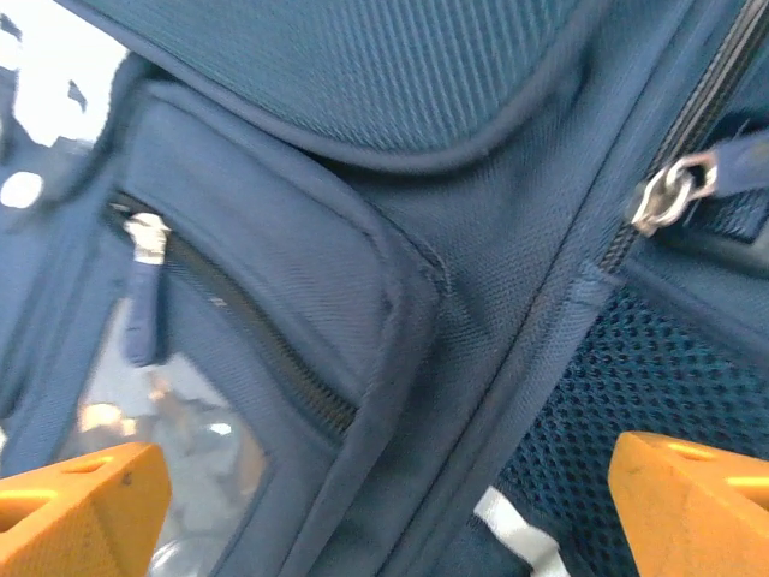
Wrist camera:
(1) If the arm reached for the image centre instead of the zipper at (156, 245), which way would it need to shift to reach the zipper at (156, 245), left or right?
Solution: left
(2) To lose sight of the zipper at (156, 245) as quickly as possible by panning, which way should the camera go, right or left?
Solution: right
